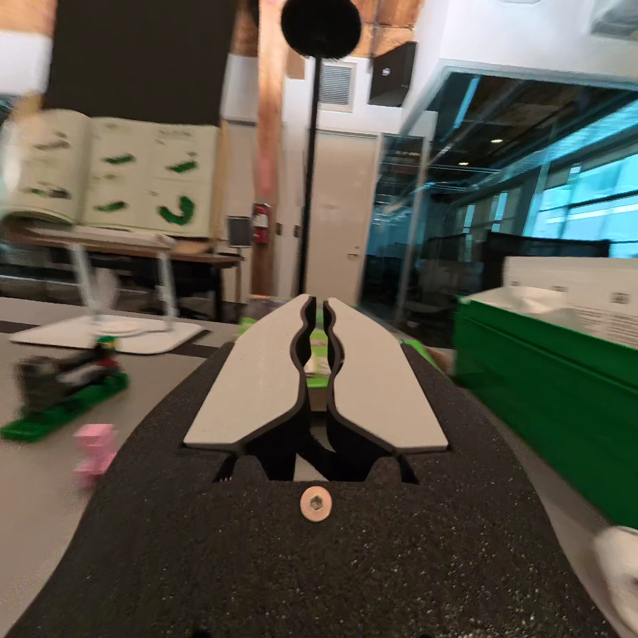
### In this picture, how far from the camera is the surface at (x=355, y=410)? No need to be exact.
0.07 m.

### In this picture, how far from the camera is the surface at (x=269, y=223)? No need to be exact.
2.42 m.

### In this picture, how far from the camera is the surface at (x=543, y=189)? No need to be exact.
4.64 m.

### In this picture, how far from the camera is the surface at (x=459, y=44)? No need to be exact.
2.06 m.

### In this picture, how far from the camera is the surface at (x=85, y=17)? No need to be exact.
0.42 m.

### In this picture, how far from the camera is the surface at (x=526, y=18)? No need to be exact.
2.00 m.

